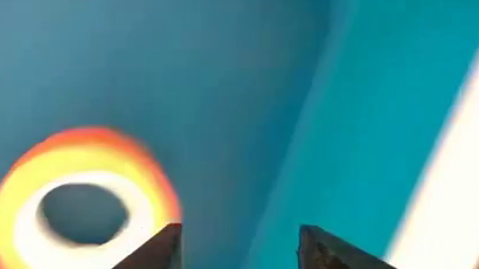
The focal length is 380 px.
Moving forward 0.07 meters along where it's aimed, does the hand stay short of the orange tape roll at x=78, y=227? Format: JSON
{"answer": false}
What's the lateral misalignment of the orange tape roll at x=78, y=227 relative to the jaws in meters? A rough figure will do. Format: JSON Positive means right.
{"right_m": -0.06}
